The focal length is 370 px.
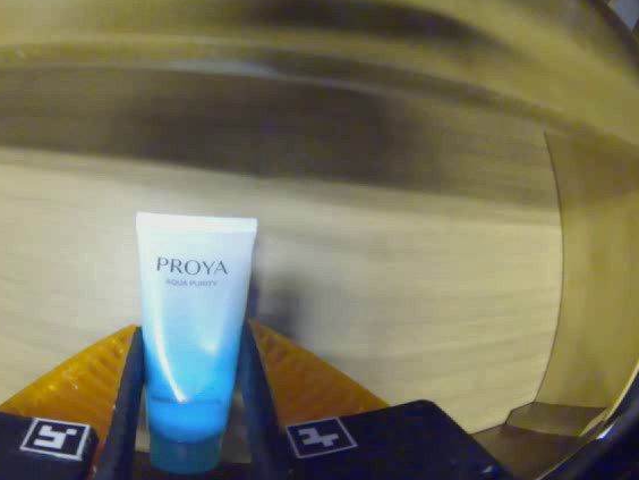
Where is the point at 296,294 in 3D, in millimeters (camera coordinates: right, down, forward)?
(-11, 33, 193)

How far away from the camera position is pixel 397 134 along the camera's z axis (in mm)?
226

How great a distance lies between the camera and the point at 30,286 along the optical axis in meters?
0.15

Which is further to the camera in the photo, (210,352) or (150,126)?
(150,126)

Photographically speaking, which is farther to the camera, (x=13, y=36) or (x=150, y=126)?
(x=150, y=126)

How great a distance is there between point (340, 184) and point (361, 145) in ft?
0.11

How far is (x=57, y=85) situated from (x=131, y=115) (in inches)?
2.53

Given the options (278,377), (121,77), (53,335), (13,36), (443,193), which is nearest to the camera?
(13,36)

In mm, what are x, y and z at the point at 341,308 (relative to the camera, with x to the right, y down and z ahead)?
(14, 43, 199)

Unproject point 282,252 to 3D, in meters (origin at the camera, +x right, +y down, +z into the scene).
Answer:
(-0.019, 0.008, 0.194)

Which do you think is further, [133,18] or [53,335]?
[53,335]

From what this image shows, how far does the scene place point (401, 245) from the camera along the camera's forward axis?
21.4 centimetres

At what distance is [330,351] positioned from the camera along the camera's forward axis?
19.6 cm

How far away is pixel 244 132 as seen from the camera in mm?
198

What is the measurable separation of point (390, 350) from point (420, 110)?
17.7 centimetres

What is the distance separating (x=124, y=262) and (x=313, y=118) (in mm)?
146

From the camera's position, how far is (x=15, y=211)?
6.00 inches

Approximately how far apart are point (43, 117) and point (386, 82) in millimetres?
204

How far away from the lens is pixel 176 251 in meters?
0.11

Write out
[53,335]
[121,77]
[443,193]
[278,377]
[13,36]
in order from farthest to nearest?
[443,193] → [121,77] → [53,335] → [278,377] → [13,36]

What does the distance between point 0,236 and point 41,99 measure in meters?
0.11

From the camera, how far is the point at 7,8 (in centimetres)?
5.7

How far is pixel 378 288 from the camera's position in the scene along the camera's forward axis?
20.7 centimetres
